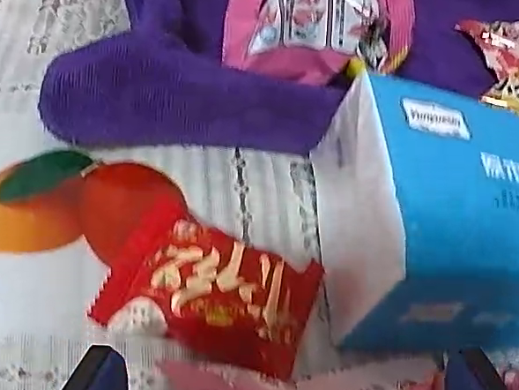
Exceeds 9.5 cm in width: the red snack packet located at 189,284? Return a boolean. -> False
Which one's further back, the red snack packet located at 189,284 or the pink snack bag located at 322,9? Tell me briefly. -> The farther one is the pink snack bag.
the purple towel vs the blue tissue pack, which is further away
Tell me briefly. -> The purple towel is further.
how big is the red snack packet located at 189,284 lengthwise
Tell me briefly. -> It's about 6.7 cm long.
